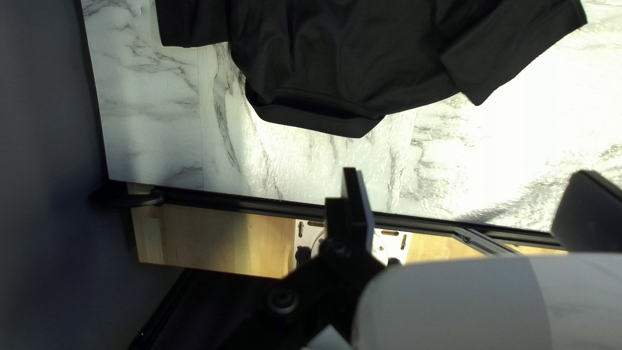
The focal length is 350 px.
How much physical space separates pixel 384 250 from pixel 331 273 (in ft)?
1.667

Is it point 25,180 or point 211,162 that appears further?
point 211,162

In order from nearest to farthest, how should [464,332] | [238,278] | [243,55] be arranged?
[464,332] < [243,55] < [238,278]

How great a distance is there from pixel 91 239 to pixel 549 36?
0.710 meters

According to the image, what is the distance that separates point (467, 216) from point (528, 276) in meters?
0.503

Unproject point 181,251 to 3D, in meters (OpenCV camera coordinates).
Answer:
(-0.236, 0.122, 0.629)

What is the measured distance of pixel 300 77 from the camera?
1.547ft

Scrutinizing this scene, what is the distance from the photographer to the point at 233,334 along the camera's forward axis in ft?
0.283

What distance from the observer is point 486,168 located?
0.503 meters

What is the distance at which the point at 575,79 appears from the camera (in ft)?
1.455

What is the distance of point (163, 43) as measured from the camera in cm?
46.8

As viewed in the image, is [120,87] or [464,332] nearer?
[464,332]

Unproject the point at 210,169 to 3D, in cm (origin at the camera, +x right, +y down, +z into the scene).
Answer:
(-16.1, -2.3, 54.9)

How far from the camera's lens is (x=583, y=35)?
42.3 centimetres

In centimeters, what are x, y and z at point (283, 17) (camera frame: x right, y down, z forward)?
(-3.4, -19.9, 42.0)

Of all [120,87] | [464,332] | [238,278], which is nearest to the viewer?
[464,332]

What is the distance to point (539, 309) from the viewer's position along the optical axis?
0.065 meters

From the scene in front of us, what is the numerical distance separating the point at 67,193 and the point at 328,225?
1.727 ft

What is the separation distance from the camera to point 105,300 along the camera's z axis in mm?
626

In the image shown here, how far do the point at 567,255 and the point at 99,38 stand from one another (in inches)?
22.78

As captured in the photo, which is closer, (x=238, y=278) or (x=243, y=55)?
(x=243, y=55)

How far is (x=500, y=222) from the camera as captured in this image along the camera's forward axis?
1.751ft

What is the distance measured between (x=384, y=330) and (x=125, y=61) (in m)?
0.548
